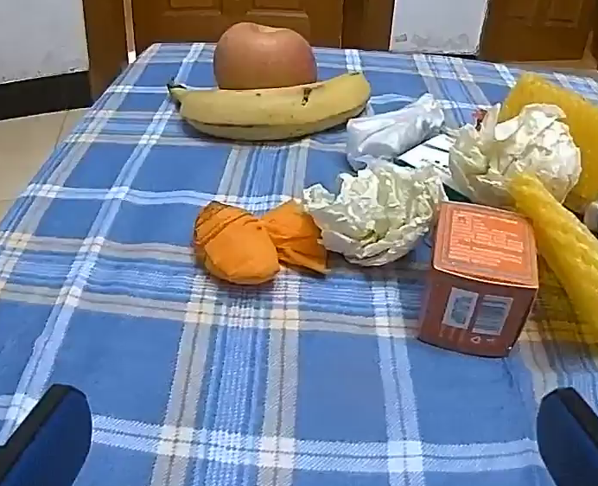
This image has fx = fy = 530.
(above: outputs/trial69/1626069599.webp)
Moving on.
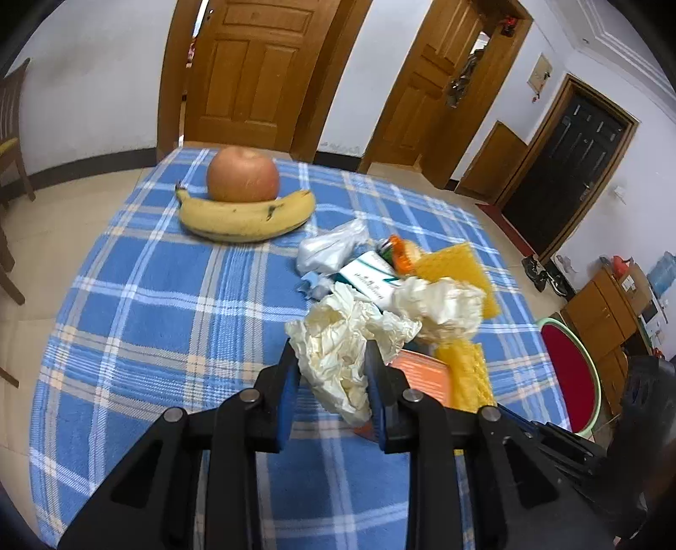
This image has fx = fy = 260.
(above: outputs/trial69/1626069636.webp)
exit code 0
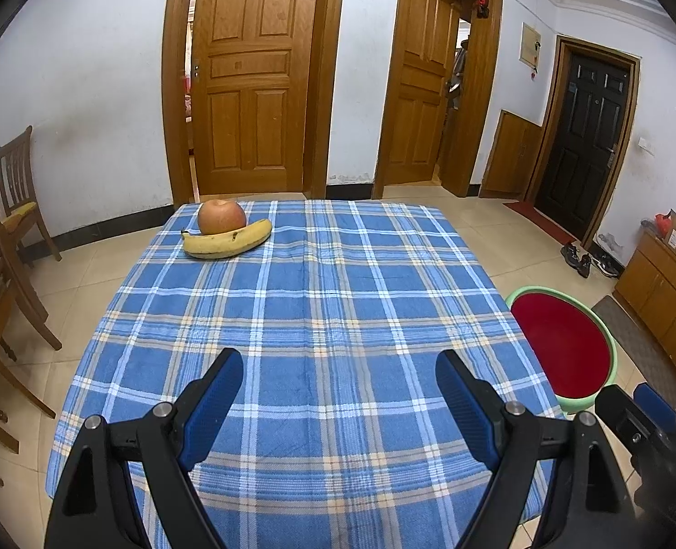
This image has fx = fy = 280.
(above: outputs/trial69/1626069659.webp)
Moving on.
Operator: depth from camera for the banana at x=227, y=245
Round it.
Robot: Seen from the camera, the banana at x=227, y=245 lies at a depth of 36 cm.
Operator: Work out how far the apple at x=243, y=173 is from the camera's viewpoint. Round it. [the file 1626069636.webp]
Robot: The apple at x=243, y=173 sits 21 cm from the camera.
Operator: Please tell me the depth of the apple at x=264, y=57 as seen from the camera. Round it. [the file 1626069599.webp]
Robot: The depth of the apple at x=264, y=57 is 35 cm.
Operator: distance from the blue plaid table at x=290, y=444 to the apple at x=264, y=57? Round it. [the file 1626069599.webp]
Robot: The actual distance between the blue plaid table at x=290, y=444 and the apple at x=264, y=57 is close to 26 cm.
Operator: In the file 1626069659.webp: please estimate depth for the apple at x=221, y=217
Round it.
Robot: The apple at x=221, y=217 is at a depth of 37 cm.
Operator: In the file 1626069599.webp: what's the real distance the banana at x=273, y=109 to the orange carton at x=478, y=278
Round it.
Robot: The banana at x=273, y=109 and the orange carton at x=478, y=278 sit about 19 cm from each other.
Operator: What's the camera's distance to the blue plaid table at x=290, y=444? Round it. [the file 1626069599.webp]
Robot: The distance from the camera to the blue plaid table at x=290, y=444 is 19 cm.
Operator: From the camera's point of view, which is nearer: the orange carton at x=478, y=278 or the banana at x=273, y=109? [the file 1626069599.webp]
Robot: When the orange carton at x=478, y=278 and the banana at x=273, y=109 are compared by distance to the camera, the closer is the orange carton.
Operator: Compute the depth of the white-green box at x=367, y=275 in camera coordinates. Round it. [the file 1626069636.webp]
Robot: Looking through the camera, the white-green box at x=367, y=275 is about 22 cm away.
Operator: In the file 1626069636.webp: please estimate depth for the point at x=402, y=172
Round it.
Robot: The camera is separated from the point at x=402, y=172 by 212 cm.
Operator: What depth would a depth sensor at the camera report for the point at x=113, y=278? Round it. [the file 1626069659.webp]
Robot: The z-distance from the camera to the point at x=113, y=278 is 110 cm.
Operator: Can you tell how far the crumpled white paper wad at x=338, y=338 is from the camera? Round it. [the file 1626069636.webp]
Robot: The crumpled white paper wad at x=338, y=338 sits 10 cm from the camera.
